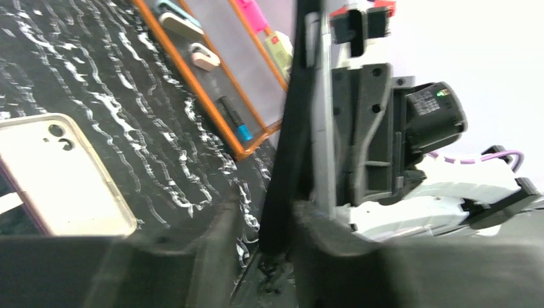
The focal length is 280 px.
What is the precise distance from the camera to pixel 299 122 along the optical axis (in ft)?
0.361

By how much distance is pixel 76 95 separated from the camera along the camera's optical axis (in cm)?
33.0

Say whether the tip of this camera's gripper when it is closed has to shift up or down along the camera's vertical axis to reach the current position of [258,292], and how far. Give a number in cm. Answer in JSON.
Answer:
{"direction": "down", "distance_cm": 19.9}

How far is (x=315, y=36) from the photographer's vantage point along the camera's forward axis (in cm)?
10.3

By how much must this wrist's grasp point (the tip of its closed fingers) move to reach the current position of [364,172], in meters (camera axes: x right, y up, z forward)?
(0.063, 0.008, 0.024)

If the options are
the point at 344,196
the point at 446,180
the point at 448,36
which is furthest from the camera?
the point at 448,36

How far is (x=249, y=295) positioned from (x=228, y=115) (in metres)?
0.340

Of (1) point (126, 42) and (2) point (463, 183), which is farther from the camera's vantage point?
(1) point (126, 42)

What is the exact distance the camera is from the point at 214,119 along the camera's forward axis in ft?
1.740

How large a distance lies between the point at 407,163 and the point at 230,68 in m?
0.552

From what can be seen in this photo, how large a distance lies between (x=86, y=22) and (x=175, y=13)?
0.603ft

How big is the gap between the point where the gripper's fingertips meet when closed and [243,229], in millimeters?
352

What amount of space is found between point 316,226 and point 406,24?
0.666m

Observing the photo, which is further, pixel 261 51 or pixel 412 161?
pixel 261 51

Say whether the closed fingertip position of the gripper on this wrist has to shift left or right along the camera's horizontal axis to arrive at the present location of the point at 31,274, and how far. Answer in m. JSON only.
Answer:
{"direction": "left", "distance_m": 0.025}

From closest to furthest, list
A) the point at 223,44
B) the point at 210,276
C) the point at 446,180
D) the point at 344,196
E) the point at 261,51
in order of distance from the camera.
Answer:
the point at 210,276 → the point at 344,196 → the point at 446,180 → the point at 261,51 → the point at 223,44

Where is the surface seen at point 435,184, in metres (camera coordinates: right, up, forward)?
(0.228, -0.037, 0.370)

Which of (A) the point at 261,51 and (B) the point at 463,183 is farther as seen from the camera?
(A) the point at 261,51

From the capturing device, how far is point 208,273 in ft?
0.206

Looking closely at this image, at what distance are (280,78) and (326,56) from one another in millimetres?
425

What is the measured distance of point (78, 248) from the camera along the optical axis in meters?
0.033

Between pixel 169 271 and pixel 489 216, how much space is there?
0.544 m

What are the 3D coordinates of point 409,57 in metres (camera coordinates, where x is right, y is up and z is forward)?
(0.323, 0.224, 0.622)

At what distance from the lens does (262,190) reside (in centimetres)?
59.8

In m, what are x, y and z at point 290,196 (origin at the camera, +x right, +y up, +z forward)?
(0.010, -0.017, 0.118)

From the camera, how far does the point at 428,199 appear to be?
465 millimetres

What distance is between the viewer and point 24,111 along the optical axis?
275 mm
